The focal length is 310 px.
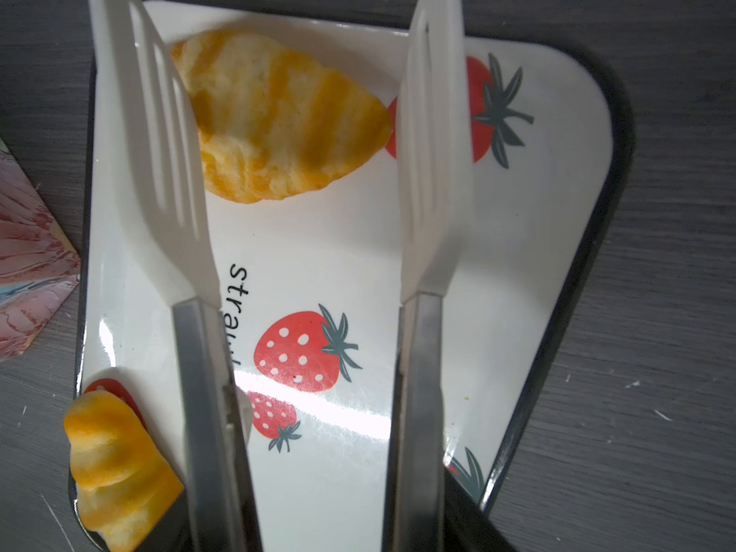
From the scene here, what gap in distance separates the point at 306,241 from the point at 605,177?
0.133 metres

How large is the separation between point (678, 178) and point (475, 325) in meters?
0.097

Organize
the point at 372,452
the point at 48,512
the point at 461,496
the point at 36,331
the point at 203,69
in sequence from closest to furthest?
the point at 461,496
the point at 203,69
the point at 372,452
the point at 36,331
the point at 48,512

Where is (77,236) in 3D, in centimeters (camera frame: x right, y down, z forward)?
(-20.4, -2.6, 19.0)

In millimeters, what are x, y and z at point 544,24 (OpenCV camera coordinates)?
(73, -100, 145)

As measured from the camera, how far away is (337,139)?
0.130 metres

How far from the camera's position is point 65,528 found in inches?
9.28

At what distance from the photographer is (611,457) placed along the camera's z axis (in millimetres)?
169

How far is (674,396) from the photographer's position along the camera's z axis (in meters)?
0.162

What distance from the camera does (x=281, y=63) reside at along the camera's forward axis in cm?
12.1

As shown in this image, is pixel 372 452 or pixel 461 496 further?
pixel 372 452

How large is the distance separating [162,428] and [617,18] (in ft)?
1.045

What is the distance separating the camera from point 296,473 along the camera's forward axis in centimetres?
19.0

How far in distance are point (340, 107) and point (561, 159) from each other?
0.097 metres

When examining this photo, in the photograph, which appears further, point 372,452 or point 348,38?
point 372,452

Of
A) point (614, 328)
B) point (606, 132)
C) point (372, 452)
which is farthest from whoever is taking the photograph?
point (372, 452)

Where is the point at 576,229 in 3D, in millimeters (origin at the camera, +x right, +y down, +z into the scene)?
(87, -18, 147)

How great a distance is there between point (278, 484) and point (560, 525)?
157mm

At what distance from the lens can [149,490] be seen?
0.181m

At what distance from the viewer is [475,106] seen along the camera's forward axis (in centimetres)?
14.8

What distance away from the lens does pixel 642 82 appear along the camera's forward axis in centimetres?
14.5

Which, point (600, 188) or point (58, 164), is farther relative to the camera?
point (58, 164)

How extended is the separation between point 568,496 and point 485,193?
150 mm
